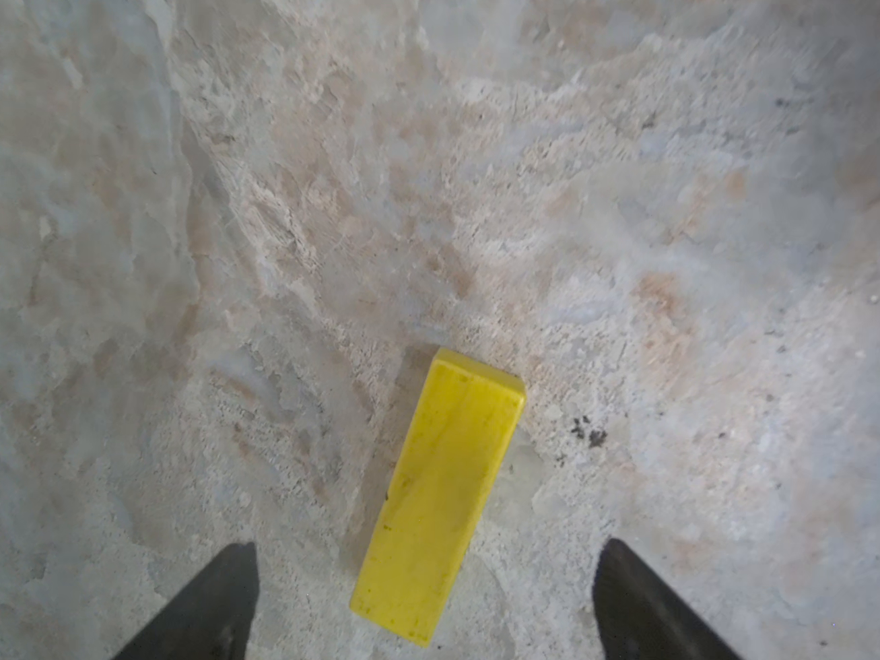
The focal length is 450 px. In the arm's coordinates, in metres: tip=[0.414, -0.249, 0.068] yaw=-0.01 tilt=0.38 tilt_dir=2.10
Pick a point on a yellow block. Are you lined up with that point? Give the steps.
Yellow block: at (475, 398)
Spot straight below the gripper: (452, 469)
Error right in the picture: about 0.007 m
Error up in the picture: about 0.020 m
Picture right, in the arm's axes = (cos(yaw), sin(yaw)) = (cos(-0.01), sin(-0.01)) = (1.000, -0.010)
Picture up, in the arm's axes = (-sin(yaw), cos(yaw)) = (0.010, 1.000)
Move = error right * picture right + error up * picture up = 0.007 * (1.000, -0.010) + 0.020 * (0.010, 1.000) = (0.007, 0.020) m
Goal = tip + move = (0.414, -0.249) + (0.007, 0.020) = (0.421, -0.229) m
Distance to move = sqrt(0.007^2 + 0.020^2) = 0.021 m
Lined up (within 0.02 m)? 0.021 >= 0.02, so no
